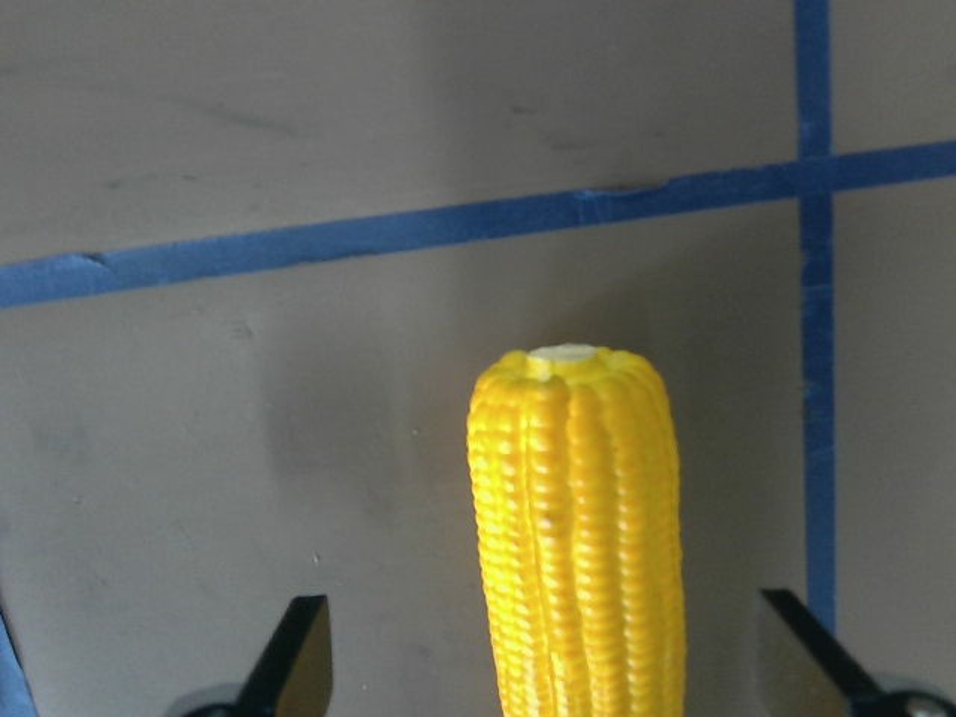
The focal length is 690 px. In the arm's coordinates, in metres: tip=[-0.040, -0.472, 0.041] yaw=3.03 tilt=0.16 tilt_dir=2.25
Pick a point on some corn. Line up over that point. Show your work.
Corn: at (572, 447)
Where the gripper would land: (535, 609)
Error right in the picture: about 0.006 m
Error up in the picture: about 0.041 m
Picture right, in the arm's axes = (cos(yaw), sin(yaw)) = (cos(3.03), sin(3.03)) = (-0.994, 0.111)
Picture up, in the arm's axes = (-sin(yaw), cos(yaw)) = (-0.111, -0.994)
Move = error right * picture right + error up * picture up = 0.006 * (-0.994, 0.111) + 0.041 * (-0.111, -0.994) = (-0.011, -0.040) m
Target = tip + move = (-0.040, -0.472) + (-0.011, -0.040) = (-0.051, -0.512) m
Length of the move = sqrt((-0.011)^2 + (-0.040)^2) = 0.041 m
Lined up to begin with (within 0.02 m)? 0.041 >= 0.02, so no
